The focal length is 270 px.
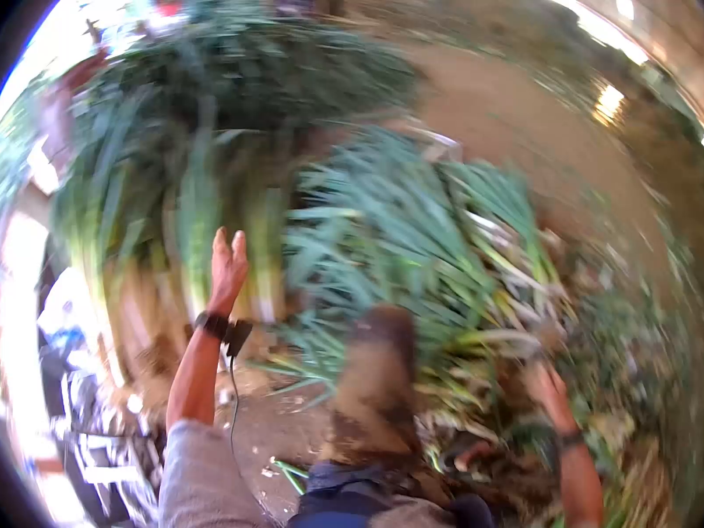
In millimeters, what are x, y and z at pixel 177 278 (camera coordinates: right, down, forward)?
(-497, 38, 651)

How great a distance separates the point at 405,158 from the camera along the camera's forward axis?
95.3cm

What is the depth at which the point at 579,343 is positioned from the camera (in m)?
0.802

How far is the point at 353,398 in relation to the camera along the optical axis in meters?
0.428

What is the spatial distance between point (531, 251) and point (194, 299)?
42.32 inches

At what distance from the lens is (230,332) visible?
0.447m

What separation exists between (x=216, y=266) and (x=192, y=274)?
0.950ft

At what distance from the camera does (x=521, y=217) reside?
794mm

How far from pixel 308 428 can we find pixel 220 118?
1.268 metres

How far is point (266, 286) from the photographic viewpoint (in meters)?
0.841

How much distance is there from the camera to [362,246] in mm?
819

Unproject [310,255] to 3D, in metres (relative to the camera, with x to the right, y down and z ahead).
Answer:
(-0.133, -0.026, 0.871)

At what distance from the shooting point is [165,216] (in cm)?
64.9

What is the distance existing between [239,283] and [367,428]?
338 mm

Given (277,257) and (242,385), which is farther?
(277,257)

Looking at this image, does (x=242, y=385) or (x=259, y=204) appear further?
(x=259, y=204)

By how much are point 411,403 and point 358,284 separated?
1.484ft

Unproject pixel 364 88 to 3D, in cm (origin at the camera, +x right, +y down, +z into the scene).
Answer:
(4.7, -90.6, 118.7)

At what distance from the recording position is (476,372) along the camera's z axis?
30.78 inches

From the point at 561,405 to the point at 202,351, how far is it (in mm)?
620
